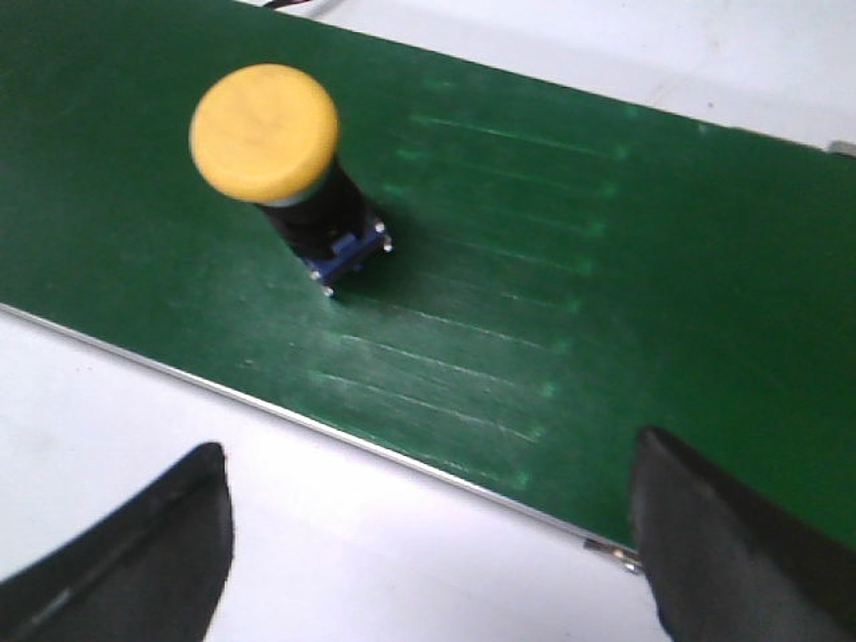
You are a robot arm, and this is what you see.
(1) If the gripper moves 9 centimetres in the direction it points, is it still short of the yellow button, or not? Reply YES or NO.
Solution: NO
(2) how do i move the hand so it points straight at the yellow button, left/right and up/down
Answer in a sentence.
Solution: Jog 3.9 centimetres to the left and 5.7 centimetres up.
